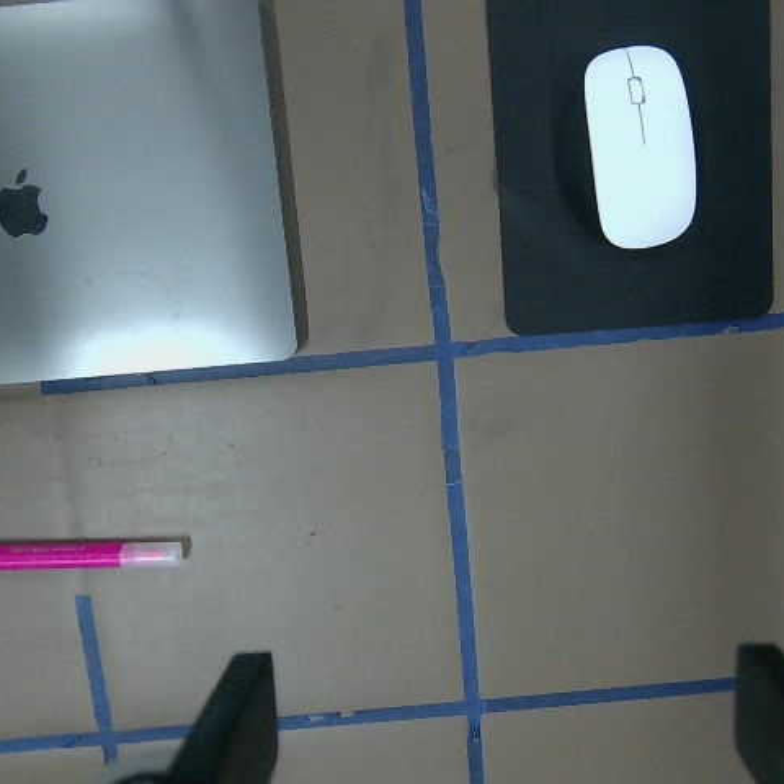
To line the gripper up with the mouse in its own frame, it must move 18.1 cm up.
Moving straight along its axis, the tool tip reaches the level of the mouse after 29.0 cm.
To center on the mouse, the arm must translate right.
